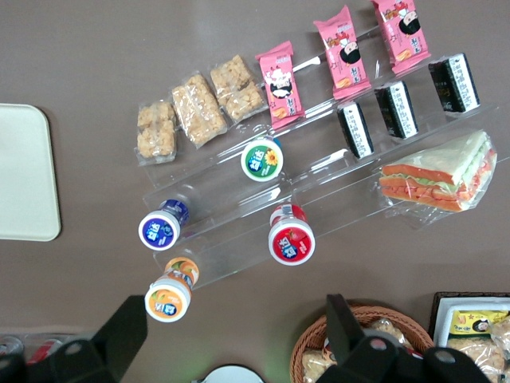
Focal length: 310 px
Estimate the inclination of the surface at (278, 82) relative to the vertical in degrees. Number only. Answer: 89
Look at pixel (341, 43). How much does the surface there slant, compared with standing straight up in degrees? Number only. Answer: 89
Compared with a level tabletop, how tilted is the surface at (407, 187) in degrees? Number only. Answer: 67
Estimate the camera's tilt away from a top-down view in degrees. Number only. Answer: 14
